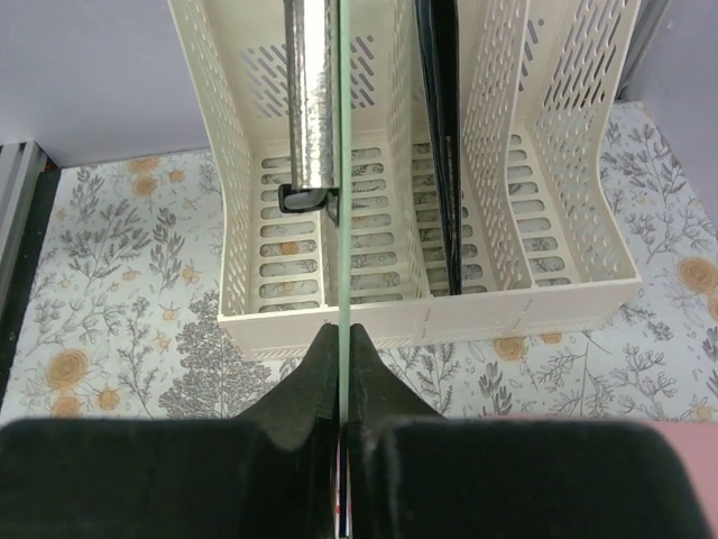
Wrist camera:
Question: As seen in the photo, which lies farther from the camera: the point at (579,217) or the point at (165,449)?
Answer: The point at (579,217) is more distant.

Question: What's the z-distance of the point at (508,98) from the camera?
Answer: That's 39.6 centimetres.

Question: is the point at (396,143) further away than 30 centimetres from cam
Answer: yes

Question: How much distance separates the camera from the point at (62,279)?
Answer: Estimated at 49.6 centimetres.

Question: What is the distance between the camera and the point at (190,193)?
Answer: About 54.7 centimetres.

Question: Guess how far the point at (7,156) is from the lens.
Answer: Approximately 58.7 centimetres.

